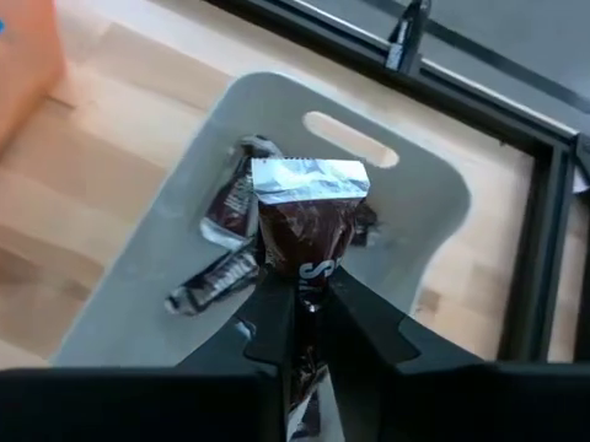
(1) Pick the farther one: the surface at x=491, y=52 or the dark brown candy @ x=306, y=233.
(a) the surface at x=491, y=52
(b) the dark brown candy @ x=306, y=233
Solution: (a) the surface at x=491, y=52
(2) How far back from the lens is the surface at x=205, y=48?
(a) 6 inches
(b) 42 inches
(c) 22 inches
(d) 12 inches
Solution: (d) 12 inches
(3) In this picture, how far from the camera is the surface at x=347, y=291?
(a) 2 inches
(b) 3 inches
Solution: (b) 3 inches
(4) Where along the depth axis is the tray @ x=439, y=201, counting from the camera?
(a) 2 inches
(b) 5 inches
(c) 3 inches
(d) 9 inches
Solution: (d) 9 inches
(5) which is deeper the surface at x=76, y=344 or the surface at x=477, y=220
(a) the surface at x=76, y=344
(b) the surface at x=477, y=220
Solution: (b) the surface at x=477, y=220
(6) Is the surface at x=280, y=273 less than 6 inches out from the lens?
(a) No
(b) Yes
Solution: (b) Yes
